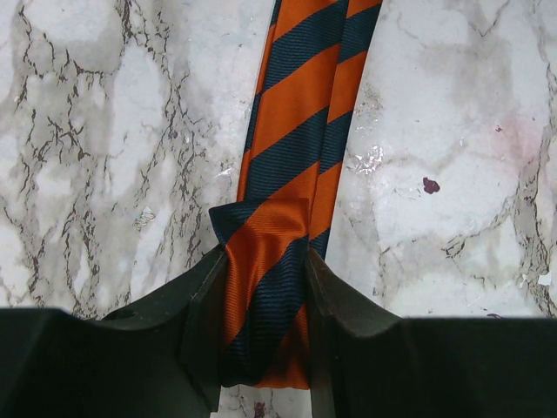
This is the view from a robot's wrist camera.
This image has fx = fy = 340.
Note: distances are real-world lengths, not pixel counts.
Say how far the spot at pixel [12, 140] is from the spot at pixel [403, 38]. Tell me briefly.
It comes to 0.20 metres.
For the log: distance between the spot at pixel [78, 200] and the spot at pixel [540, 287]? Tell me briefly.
Roughly 0.23 metres in a straight line.
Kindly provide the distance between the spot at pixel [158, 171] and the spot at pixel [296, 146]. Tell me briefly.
Around 0.07 metres.
